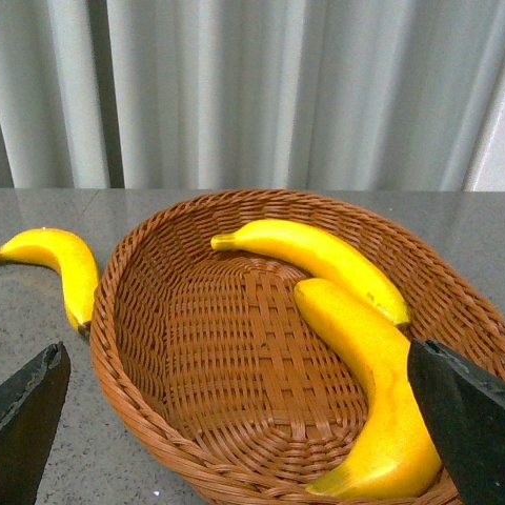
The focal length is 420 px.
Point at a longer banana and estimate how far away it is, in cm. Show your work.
Pixel: (309, 247)
Edges: (241, 228), (401, 294)
Apparent span = sqrt((401 - 241)**2 + (294 - 228)**2) = 173 px
Physical span ~ 15.8 cm
Distance from the camera = focal length * physical span / apparent span = 420 * 15.8 / 173 = 38.4 cm
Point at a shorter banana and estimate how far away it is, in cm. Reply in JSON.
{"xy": [52, 247], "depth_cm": 40.9}
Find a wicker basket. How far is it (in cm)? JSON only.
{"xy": [210, 367], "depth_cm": 30.0}
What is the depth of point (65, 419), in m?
0.273
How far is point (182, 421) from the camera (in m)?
0.257
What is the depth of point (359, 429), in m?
0.252
